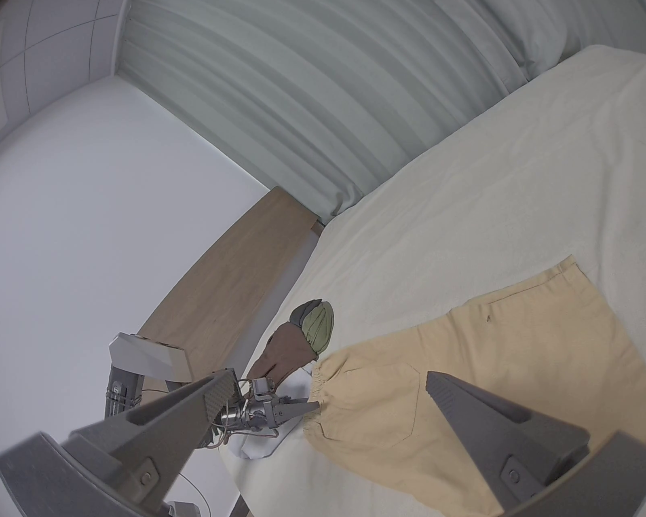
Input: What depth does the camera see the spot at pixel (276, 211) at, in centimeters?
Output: 137.5 cm
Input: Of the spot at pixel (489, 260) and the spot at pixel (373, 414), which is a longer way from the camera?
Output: the spot at pixel (489, 260)
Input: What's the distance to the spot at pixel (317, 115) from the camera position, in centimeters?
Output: 105.8 cm
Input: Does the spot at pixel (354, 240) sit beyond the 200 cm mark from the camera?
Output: nope
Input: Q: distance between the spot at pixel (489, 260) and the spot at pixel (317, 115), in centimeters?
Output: 116.0 cm
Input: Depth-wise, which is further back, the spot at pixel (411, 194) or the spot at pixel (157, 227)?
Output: the spot at pixel (157, 227)
